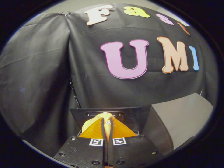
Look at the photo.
### Estimate the distance between the camera and the surface at (55, 115). Answer in m. Number only.
0.378

### What's the front-to-back distance from the dark upright panel @ (129, 115) to the surface at (76, 34), relative to the camera? Answer in m. Number only.
0.112

### Determine the distance from the dark upright panel @ (129, 115) to the surface at (76, 34). Answer in m. Number only.
0.725

### I need to know which is nearer the camera, the surface at (111, 52) or the surface at (134, 116).
surface at (134, 116)

### Checking: how far is the surface at (76, 34) from the surface at (150, 97)? Answer in m. Number only.
0.820

